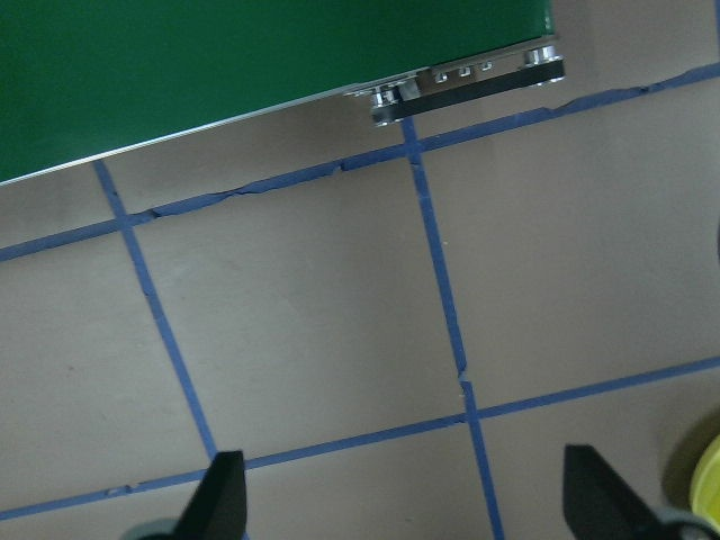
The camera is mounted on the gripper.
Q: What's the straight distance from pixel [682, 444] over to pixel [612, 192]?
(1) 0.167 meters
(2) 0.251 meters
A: 2
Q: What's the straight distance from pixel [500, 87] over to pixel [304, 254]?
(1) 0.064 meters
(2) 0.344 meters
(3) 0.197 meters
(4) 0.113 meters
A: 3
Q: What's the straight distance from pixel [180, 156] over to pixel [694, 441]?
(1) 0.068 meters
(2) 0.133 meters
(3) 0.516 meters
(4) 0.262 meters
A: 3
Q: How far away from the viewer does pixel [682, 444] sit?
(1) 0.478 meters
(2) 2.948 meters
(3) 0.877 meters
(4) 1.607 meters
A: 1
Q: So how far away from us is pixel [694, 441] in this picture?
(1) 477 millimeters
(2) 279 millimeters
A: 1
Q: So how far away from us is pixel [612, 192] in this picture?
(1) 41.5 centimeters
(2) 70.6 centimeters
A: 1
